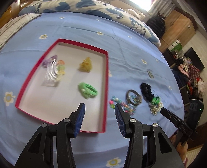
Q1. Give me the depth of the bed at (77, 28). [centimetres] Number only.
A1. 36.4

Q2. What is the depth value of the point at (48, 95) (centimetres)? Number only.
A2. 16.6

Q3. Tell me the depth offset from the point at (87, 64) to the point at (54, 35). [centimetres] Number only.
A3. 5.6

Q4. depth check: the point at (114, 96) beyond the point at (56, 78)? (Y/N)
A4. Y.

Q5. How far away does the point at (101, 108) sit from the point where this was shot (centimetres)? Number only.
A5. 20.1

Q6. depth of the point at (72, 84)
[centimetres] Number only.
A6. 20.8

